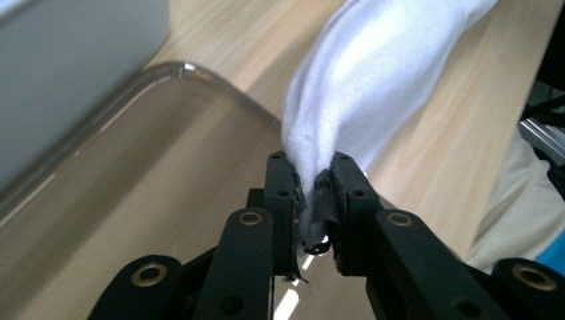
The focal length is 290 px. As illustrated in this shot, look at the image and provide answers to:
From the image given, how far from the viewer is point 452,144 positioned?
0.200 m

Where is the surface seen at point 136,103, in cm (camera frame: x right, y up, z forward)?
(-8.0, 3.1, 15.8)

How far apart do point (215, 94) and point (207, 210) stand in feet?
0.222

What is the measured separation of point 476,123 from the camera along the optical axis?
211mm

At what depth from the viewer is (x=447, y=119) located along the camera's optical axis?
0.676 ft

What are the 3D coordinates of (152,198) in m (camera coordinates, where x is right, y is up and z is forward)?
(-0.066, -0.019, 0.147)

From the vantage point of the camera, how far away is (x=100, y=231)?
137 millimetres

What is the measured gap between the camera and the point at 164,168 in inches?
5.99

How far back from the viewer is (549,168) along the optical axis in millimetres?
321

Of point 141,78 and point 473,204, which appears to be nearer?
point 141,78

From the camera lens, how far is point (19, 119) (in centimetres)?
10.9

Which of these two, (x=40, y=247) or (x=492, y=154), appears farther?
(x=492, y=154)

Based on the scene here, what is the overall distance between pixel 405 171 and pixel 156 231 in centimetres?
15.0

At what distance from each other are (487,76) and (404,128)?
0.323 feet

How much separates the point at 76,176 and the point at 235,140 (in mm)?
81

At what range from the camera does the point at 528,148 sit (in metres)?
0.306

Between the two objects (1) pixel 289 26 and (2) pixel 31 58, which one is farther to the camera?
(1) pixel 289 26

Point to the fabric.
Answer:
(373, 80)
